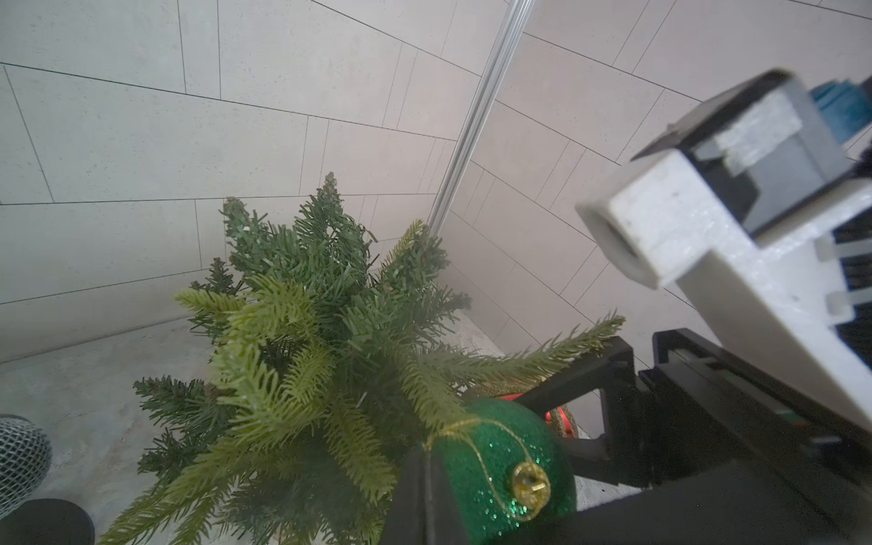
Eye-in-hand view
> How far does the green bauble seen at 495,515 lie from the point of view of this shot? (in centimeters)
9.5 cm.
> the shiny gold ornament seen at 531,485, width
(in centimeters)
1.2 cm.
